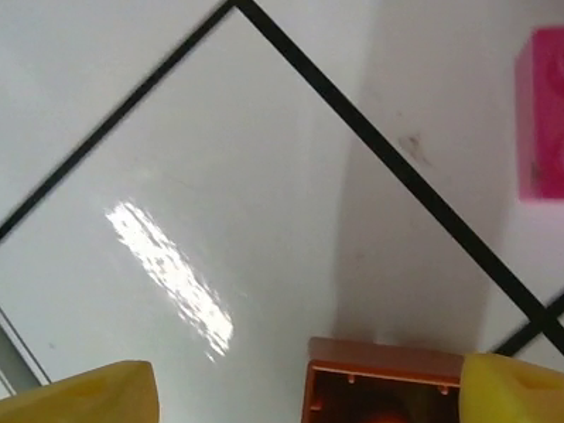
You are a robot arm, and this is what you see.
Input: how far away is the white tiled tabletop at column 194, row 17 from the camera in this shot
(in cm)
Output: I'd estimate 13.4 cm.
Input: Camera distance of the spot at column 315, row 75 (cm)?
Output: I'd estimate 12.7 cm.
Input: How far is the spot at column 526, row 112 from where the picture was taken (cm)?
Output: The depth is 10.5 cm.
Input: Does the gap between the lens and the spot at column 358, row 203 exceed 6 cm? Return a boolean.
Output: True
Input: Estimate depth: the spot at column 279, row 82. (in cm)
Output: That's 12.9 cm.
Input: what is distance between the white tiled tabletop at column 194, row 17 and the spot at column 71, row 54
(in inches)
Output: Around 1.4 in, point to point.
